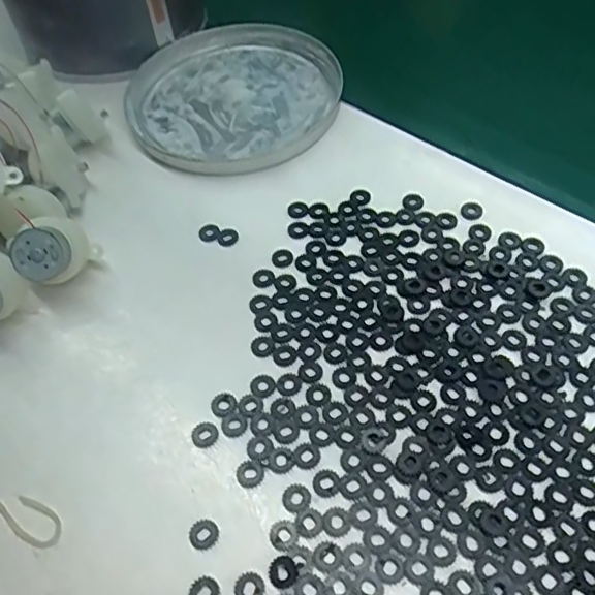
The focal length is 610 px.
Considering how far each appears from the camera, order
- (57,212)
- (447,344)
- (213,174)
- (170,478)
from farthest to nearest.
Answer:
(213,174) > (57,212) > (447,344) > (170,478)

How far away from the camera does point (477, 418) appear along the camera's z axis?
0.811 ft

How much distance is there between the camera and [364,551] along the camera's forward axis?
8.63 inches

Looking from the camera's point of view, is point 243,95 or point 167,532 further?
point 243,95

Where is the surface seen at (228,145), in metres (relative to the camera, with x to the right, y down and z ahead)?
(-0.040, -0.090, 0.362)

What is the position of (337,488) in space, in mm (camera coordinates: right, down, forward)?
(15, 73, 234)

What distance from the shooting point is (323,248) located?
30.5 cm

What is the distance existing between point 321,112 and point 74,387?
0.701ft

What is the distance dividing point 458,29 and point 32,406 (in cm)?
161.3

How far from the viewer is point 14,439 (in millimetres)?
251

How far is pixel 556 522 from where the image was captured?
8.74 inches

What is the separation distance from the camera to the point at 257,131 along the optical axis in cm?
36.6

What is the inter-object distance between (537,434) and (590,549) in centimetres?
4.4

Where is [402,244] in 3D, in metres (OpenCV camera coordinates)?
(0.052, -0.026, 0.303)

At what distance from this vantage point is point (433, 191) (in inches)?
12.73

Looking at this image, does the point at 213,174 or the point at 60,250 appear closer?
the point at 60,250

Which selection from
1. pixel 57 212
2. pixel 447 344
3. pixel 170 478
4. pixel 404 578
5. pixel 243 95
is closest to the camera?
pixel 404 578

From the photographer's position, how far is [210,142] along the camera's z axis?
1.193 ft

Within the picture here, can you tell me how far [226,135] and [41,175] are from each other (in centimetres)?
10.8

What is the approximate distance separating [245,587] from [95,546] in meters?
0.06

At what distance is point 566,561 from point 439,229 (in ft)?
0.52

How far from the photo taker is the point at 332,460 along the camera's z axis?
241mm

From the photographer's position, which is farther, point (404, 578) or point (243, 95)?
point (243, 95)
